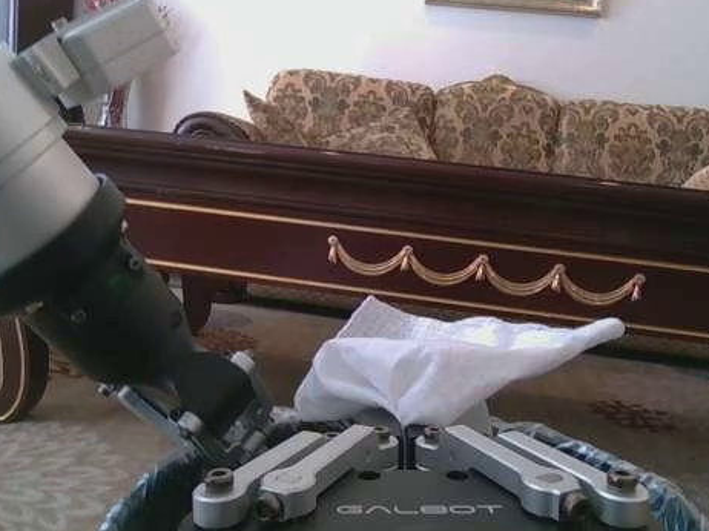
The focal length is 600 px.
Please report the distance between the lens and the spot at (112, 410). Reply in plain English.
Along the camera's viewing axis, the spot at (112, 410) is 113 cm out.
What depth would a depth sensor at the camera report for the spot at (435, 261)? Reply in plain English.
The spot at (435, 261) sits 88 cm from the camera.
How far do you reckon the spot at (278, 376) is from the spot at (422, 75)? Reply in plain English.
A straight line from the spot at (278, 376) to the spot at (422, 75) would be 192 cm long.
Ranking the spot at (422, 194) and the spot at (278, 376) by distance from the camera, which comes out farther? Reply in plain English.
In terms of distance to the camera, between the spot at (422, 194) and the spot at (278, 376) the larger belongs to the spot at (278, 376).
Depth of the spot at (548, 0) from the viewer? Reply in plain English.
Seen from the camera, the spot at (548, 0) lies at a depth of 273 cm.
For this image, determine the depth of the spot at (266, 75). Reply in plain English.
In this image, the depth of the spot at (266, 75) is roughly 299 cm.
Measure the spot at (422, 194) to the spot at (548, 0), straight line. Reply in plain English.
The vector from the spot at (422, 194) to the spot at (548, 0) has a length of 231 cm.
